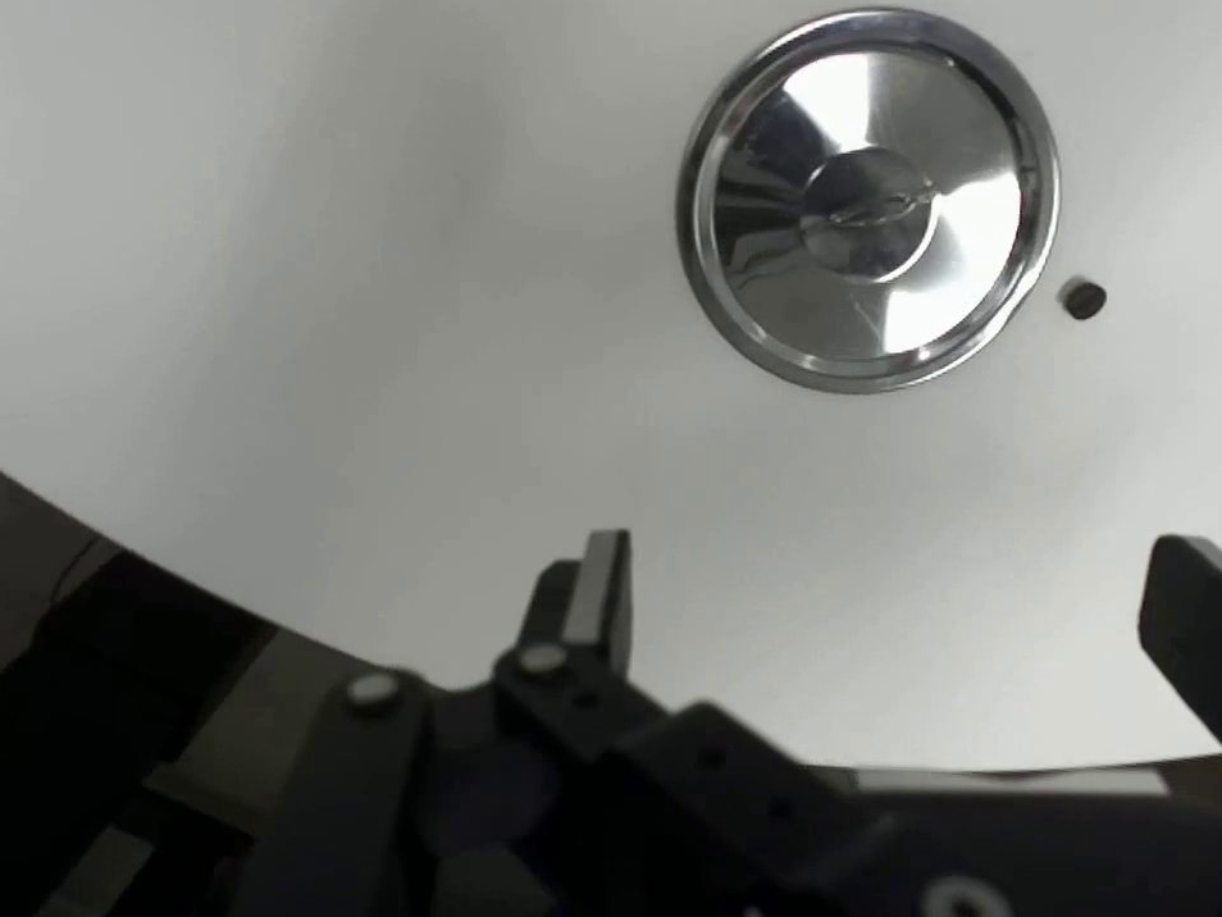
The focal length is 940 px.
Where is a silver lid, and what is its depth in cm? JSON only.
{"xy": [867, 197], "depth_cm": 25.5}
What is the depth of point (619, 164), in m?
0.256
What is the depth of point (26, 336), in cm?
28.4
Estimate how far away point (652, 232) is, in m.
0.263
